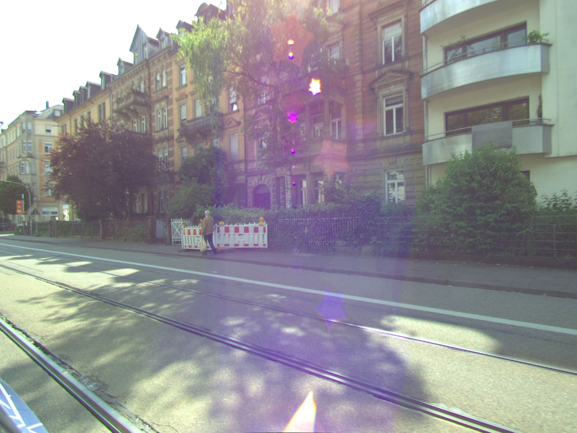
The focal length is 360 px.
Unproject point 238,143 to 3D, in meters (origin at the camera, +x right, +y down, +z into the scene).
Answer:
(-3.58, -5.06, 25.64)

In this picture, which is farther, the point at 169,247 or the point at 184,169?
the point at 184,169

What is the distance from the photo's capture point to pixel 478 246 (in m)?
9.96

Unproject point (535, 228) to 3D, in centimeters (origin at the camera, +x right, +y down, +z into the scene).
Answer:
(626, 30, 906)

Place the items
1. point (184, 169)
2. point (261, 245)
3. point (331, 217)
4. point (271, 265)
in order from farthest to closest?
point (184, 169) > point (261, 245) > point (331, 217) > point (271, 265)

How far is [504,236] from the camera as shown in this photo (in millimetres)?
9498

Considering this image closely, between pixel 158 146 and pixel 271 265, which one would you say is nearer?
pixel 271 265

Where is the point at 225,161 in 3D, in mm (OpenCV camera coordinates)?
(-4524, -3843, 26000)

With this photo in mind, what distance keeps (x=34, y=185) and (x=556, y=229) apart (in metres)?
76.6

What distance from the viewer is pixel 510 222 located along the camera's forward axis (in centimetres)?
939

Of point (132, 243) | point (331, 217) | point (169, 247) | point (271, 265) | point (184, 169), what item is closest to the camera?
point (271, 265)

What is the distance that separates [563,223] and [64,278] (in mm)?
12663

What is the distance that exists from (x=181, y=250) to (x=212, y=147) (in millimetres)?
11795

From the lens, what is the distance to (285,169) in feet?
58.4

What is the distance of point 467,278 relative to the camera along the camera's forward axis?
25.8ft

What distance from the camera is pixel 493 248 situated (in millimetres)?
9809

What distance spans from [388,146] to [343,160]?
238cm

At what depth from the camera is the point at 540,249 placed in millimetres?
9136

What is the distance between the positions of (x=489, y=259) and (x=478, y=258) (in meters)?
0.31

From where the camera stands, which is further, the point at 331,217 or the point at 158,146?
the point at 158,146

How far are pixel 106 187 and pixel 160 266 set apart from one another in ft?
59.7

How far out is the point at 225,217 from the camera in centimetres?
1713

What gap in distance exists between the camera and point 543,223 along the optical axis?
29.7 feet
